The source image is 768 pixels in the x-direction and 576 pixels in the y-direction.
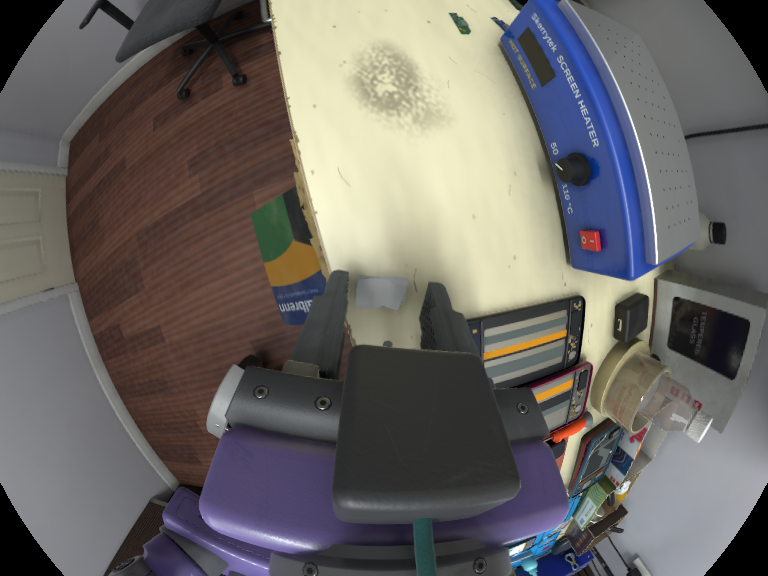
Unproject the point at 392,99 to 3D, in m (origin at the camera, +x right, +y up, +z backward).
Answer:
(0.006, 0.139, -0.156)

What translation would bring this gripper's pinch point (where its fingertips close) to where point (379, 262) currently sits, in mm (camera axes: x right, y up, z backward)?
(-4, 22, -21)

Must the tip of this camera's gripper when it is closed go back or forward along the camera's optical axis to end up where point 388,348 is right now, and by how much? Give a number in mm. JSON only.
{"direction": "back", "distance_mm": 103}

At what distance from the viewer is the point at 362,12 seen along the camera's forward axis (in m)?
0.14

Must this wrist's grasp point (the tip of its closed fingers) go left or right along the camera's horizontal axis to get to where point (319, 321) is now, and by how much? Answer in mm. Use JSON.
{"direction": "left", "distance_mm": 28}

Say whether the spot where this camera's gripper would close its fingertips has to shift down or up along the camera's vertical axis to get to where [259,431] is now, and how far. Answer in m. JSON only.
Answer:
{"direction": "down", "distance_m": 0.032}

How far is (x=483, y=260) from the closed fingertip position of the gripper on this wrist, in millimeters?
81

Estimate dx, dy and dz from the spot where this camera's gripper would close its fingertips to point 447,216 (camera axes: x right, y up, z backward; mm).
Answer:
(44, 55, -17)

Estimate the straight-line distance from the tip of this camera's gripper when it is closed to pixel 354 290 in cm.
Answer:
3.2

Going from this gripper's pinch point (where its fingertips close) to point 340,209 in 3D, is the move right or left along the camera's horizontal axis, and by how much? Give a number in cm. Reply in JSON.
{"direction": "left", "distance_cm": 3.1}

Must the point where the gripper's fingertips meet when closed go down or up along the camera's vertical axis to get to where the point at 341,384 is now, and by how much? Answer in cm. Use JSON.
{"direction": "down", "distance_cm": 2.3}

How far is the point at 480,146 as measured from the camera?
0.546 ft

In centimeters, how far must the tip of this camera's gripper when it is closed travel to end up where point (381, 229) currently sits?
4.8

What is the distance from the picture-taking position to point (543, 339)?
7.64 inches

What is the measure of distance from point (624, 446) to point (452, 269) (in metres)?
0.41

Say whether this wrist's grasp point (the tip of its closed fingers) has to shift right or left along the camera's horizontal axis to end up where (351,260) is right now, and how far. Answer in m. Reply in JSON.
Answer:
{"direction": "left", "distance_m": 0.024}

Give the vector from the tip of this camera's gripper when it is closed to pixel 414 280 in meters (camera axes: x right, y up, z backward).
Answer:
(0.020, 0.010, -0.025)

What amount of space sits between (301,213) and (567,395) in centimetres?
52.8

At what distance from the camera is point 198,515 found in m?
0.26

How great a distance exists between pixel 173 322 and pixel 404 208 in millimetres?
1248
